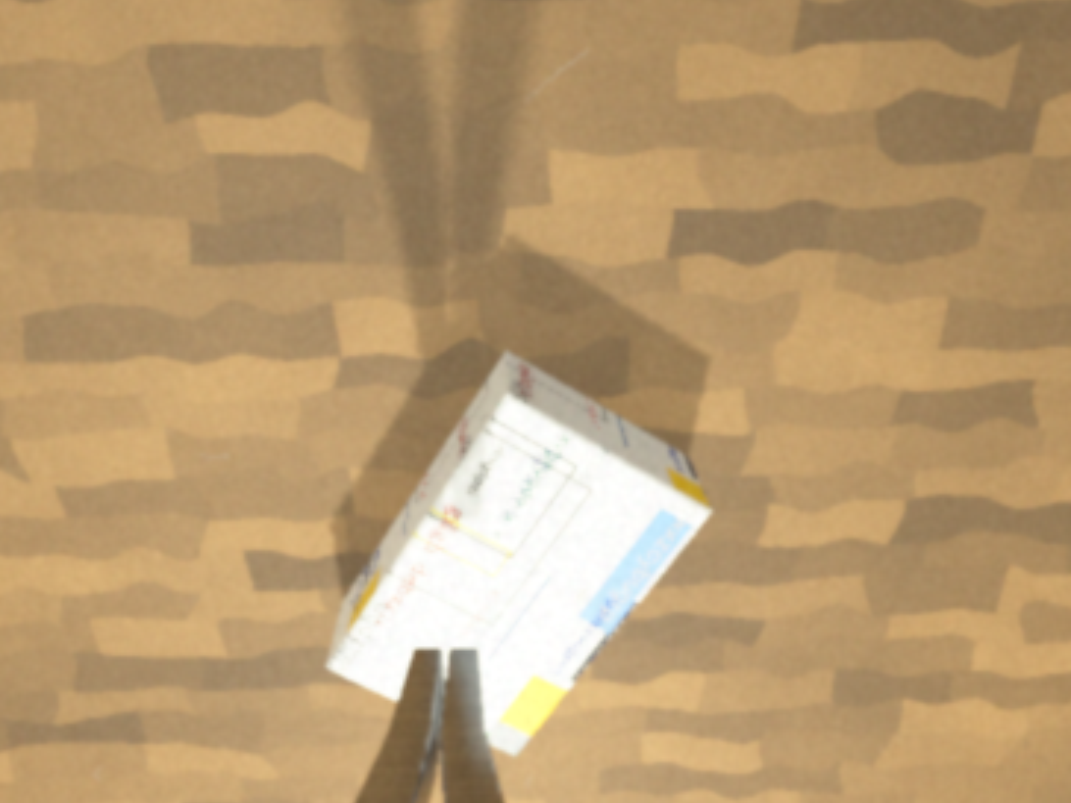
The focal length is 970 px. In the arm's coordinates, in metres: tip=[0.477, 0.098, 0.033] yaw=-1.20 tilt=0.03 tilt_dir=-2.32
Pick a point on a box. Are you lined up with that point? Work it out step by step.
Box: at (522, 548)
Going straight down, the gripper lands at: (452, 596)
Error right in the image ≈ 0.014 m
Error up in the image ≈ 0.012 m
Image right, in the arm's axes = (cos(yaw), sin(yaw)) = (cos(-1.20), sin(-1.20)) = (0.362, -0.932)
Image up, in the arm's axes = (-sin(yaw), cos(yaw)) = (0.932, 0.362)
Move = error right * image right + error up * image up = 0.014 * (0.362, -0.932) + 0.012 * (0.932, 0.362) = (0.016, -0.009) m
Target = tip + move = (0.477, 0.098) + (0.016, -0.009) = (0.493, 0.089) m
Distance to move = sqrt(0.016^2 + (-0.009)^2) = 0.018 m
Lined up (within 0.02 m)? 0.018 < 0.02, so yes
